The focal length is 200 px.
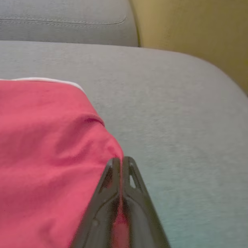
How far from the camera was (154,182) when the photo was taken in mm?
154

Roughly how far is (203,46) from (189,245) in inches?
14.85

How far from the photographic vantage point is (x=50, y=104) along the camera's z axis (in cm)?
17.1

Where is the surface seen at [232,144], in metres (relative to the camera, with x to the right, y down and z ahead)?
(0.109, 0.021, 0.199)

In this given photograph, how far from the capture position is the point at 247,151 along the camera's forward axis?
7.76 inches

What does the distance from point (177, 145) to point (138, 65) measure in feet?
0.441

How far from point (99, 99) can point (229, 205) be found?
0.502 feet

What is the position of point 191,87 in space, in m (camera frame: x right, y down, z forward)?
(0.085, -0.045, 0.258)

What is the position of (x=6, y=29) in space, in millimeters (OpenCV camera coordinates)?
(-220, -177, 379)

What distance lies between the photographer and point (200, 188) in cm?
15.8

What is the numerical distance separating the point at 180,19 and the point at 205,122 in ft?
0.815

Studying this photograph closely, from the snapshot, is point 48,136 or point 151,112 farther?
point 151,112

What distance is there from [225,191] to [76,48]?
25.1 cm

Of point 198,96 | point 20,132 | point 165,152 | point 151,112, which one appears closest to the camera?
point 20,132

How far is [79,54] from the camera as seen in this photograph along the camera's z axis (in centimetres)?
27.1

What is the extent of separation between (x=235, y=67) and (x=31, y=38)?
427 millimetres

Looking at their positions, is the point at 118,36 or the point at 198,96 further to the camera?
the point at 118,36

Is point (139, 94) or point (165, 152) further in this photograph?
point (139, 94)

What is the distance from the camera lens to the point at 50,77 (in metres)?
0.223

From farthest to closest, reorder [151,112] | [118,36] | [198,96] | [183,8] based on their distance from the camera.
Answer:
[118,36]
[183,8]
[198,96]
[151,112]

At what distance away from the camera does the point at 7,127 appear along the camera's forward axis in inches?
5.78

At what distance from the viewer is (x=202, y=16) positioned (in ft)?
1.197

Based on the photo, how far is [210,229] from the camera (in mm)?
136
